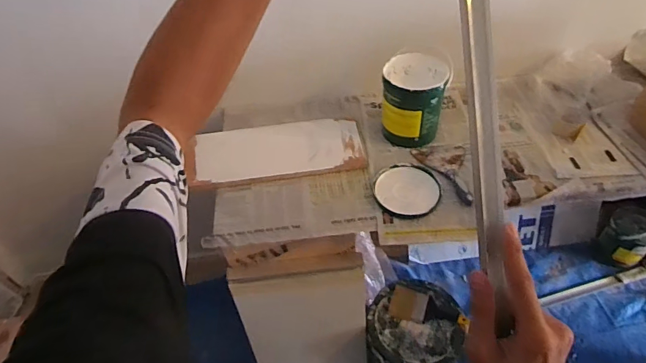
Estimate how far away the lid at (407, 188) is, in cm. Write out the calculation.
Edge pixels: (372, 191), (441, 191)
Actual span ≈ 17.9 cm
Span in pixels = 441 - 372 = 69 px
Focal length ≈ 420 px
Depth = focal length × actual span / span in pixels = 420 × 17.9 / 69 = 109.0 cm
